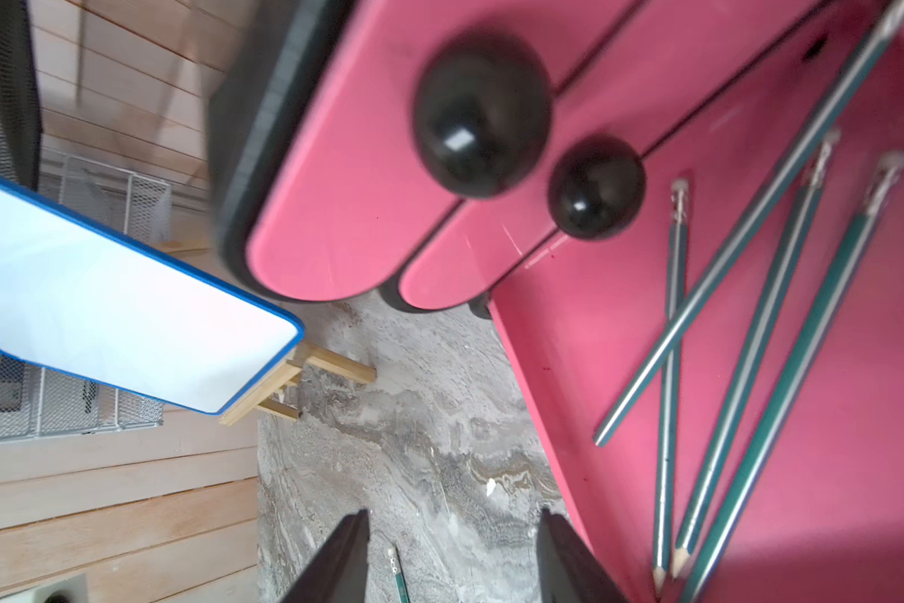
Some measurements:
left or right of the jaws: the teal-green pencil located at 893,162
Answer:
Right
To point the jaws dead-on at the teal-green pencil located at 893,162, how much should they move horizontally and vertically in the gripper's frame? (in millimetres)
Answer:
Right by 145 millimetres, up by 76 millimetres
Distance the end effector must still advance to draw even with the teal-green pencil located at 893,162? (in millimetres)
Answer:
73 millimetres
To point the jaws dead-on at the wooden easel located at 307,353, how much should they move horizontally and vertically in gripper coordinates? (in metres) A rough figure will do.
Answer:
Left by 0.13 metres, down by 0.08 metres
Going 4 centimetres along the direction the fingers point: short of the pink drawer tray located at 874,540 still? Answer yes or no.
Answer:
No
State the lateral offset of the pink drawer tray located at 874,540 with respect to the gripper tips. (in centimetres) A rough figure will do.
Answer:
Right by 15 centimetres
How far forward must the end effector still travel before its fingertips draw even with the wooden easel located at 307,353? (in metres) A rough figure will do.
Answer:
0.21 metres
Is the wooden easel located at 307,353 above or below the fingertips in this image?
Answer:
Above
